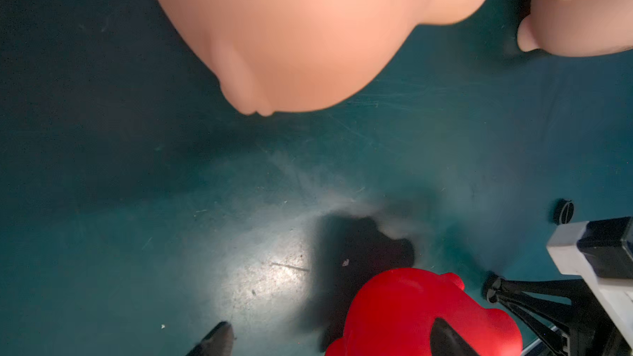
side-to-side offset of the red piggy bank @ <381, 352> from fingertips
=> right 30mm
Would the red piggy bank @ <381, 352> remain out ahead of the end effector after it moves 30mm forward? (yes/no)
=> no
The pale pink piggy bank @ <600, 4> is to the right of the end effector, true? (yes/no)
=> yes
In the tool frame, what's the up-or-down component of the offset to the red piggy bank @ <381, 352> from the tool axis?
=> down 57mm
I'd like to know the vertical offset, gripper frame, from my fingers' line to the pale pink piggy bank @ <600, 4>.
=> up 116mm
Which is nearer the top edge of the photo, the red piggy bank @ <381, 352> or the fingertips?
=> the fingertips
